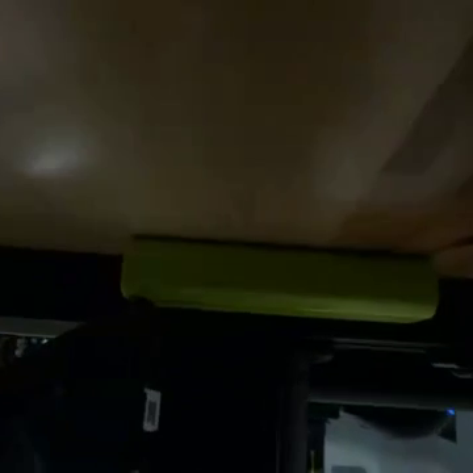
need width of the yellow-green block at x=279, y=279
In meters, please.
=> ~0.018 meters.
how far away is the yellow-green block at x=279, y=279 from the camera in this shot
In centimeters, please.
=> ~10.5 centimeters.
